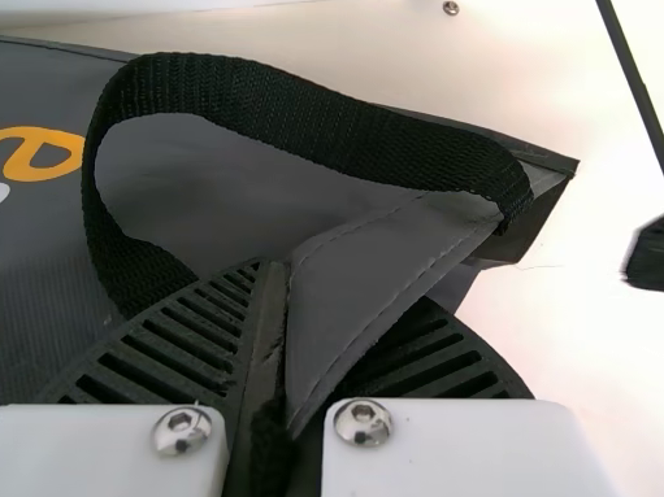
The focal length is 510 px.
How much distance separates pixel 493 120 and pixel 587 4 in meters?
0.17

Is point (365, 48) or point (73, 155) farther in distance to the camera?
point (365, 48)

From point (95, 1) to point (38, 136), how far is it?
11.1 centimetres

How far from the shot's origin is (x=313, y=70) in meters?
0.39

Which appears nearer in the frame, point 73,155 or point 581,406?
point 73,155

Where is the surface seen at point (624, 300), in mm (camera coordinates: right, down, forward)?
(242, 43, 416)

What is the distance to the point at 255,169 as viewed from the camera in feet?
1.08

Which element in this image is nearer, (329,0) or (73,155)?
(73,155)

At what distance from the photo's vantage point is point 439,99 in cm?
40.8

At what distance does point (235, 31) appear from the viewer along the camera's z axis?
375 millimetres

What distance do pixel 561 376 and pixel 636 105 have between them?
262mm

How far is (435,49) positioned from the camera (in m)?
0.42

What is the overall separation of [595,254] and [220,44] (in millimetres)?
344

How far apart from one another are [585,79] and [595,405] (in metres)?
0.28

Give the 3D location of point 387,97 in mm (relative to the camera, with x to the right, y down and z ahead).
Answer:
(44, -120, 397)

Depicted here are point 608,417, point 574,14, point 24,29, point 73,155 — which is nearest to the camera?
point 73,155

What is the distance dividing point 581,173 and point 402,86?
6.79 inches

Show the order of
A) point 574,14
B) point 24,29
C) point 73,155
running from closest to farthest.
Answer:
point 73,155 → point 24,29 → point 574,14

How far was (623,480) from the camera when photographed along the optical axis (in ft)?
1.27

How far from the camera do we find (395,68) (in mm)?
403

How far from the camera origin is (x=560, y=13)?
0.46 metres

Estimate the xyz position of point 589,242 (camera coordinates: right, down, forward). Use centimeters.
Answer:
(21.4, -0.6, 41.8)

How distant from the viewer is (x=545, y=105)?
1.417 ft
